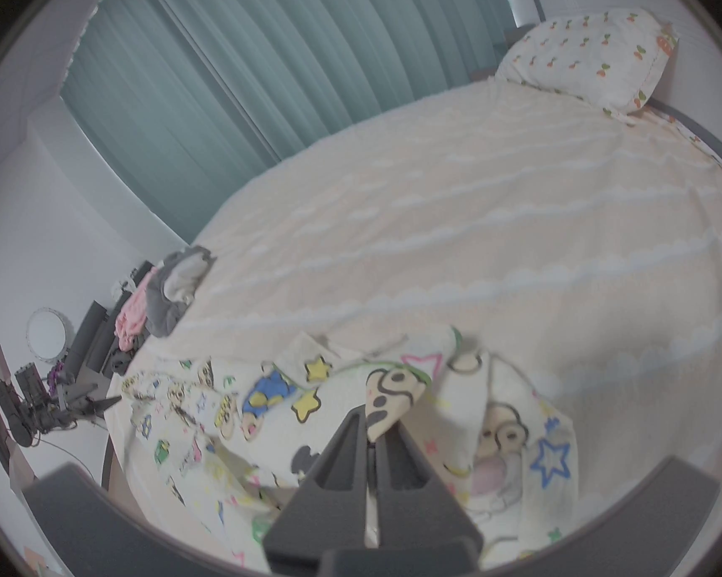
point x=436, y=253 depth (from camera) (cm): 18.9
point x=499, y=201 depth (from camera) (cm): 19.0
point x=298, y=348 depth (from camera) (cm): 16.9
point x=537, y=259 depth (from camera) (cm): 13.8
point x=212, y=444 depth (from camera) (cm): 14.0
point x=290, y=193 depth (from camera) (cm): 54.7
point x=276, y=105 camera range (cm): 106.3
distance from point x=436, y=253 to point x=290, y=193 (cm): 49.4
